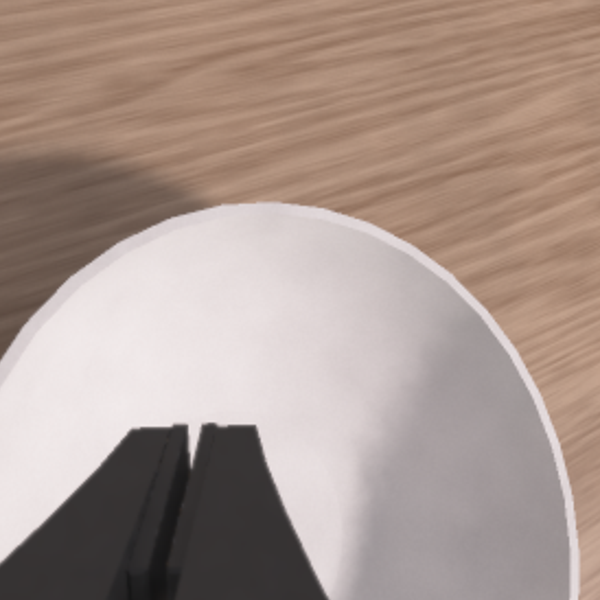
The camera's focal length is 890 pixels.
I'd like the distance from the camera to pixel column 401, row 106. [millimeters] 310 mm
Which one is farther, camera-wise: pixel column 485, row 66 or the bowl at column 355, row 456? pixel column 485, row 66
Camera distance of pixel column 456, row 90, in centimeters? 32.3 cm
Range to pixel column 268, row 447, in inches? 10.1 in
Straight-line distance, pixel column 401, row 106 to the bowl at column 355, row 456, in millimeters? 124 mm
